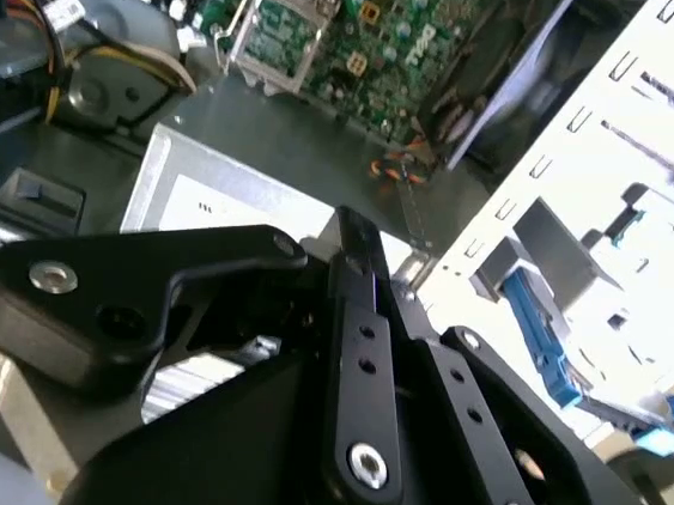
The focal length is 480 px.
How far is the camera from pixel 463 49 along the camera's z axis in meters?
0.263

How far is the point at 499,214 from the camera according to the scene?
20.3cm

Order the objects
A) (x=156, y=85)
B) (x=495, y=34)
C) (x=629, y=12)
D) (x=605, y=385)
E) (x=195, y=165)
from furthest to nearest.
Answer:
(x=156, y=85) → (x=605, y=385) → (x=495, y=34) → (x=195, y=165) → (x=629, y=12)

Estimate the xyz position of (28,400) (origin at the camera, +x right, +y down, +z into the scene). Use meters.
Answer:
(-0.042, 0.020, 0.064)

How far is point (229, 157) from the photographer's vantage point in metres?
0.209

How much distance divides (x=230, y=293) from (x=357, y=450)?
0.046 m

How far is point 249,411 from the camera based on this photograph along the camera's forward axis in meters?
0.071

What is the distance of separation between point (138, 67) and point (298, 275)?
0.291 meters

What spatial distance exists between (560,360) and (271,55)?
273 mm

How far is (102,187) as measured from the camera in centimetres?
36.4

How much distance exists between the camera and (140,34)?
31.8cm

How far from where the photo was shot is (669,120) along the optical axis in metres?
0.345

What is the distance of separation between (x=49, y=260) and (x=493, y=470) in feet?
0.245

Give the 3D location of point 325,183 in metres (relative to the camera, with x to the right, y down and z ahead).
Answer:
(-0.006, -0.035, 0.239)

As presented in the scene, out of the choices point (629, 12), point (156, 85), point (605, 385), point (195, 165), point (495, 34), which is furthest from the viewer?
point (156, 85)

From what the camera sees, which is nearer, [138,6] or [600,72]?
[600,72]

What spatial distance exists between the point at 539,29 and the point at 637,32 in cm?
3.3

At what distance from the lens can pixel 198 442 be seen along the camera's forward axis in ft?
0.204

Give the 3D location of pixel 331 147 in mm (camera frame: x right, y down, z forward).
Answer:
(-4, -63, 287)

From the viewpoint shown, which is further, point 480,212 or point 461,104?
point 461,104

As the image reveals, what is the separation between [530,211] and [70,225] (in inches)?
11.92

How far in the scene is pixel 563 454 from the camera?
0.088 metres
